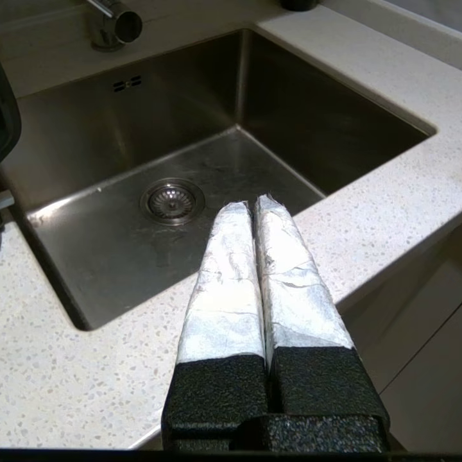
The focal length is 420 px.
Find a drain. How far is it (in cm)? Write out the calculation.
Position in the image: (171, 204)
Edges: (140, 202), (204, 202)
Size in pixels = 204 - 140 = 64 px
Real size: about 11.4 cm
Distance = focal length * real size / size in pixels = 420 * 11.4 / 64 = 74.8 cm
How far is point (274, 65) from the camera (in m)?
0.727
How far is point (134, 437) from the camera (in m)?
0.286
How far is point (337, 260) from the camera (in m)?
0.393
